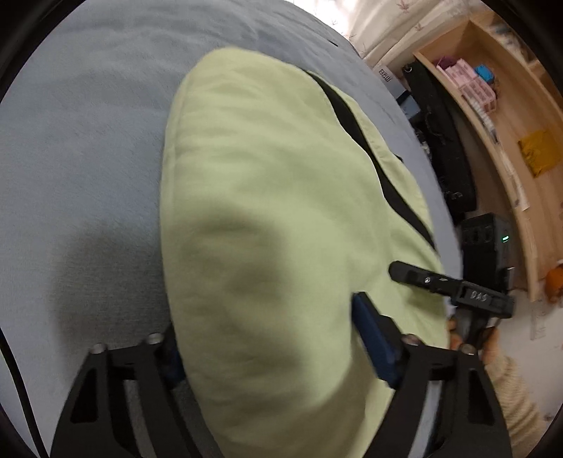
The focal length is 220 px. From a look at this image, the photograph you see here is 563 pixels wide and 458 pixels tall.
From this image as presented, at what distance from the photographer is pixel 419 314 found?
159 mm

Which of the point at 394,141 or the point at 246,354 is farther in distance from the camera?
the point at 394,141

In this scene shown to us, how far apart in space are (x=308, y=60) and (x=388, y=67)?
3.154 feet

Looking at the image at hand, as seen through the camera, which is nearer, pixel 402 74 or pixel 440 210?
pixel 440 210

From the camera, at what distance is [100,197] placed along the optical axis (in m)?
0.078

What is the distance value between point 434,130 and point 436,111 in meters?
0.092

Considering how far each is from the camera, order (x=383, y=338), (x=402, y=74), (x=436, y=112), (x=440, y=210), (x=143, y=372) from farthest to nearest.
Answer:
(x=402, y=74) > (x=436, y=112) > (x=440, y=210) > (x=383, y=338) > (x=143, y=372)

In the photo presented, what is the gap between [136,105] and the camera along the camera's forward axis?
0.097m

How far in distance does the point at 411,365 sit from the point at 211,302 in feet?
0.228

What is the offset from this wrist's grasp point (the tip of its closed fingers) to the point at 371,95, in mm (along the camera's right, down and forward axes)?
(197, -342, 231)

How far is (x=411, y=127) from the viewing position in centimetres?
46.2

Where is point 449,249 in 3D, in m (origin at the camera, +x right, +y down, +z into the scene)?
(0.328, 0.021, 0.324)

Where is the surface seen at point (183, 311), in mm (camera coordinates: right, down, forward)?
(-33, 25, 66)

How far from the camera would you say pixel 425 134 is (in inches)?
27.27

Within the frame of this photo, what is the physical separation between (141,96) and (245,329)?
0.498 feet

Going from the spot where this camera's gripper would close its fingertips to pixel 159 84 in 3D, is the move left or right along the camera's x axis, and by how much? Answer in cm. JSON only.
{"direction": "left", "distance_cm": 8.6}

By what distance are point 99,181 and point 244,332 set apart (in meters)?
0.102

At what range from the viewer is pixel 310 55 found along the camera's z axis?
0.902 ft

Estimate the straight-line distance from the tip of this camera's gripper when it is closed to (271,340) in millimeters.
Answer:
65

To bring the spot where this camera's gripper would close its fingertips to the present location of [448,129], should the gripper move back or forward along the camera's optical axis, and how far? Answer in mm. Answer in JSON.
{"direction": "forward", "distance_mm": 447}

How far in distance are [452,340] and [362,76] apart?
561 mm

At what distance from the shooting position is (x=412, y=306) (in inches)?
6.18

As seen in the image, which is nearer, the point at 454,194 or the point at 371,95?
the point at 371,95

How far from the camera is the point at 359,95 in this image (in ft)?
1.029

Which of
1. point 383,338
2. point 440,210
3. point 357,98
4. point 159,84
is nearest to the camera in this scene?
point 383,338

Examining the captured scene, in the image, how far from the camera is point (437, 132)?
61.8 centimetres

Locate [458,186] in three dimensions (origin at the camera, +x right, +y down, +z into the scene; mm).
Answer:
(691, -200, 610)
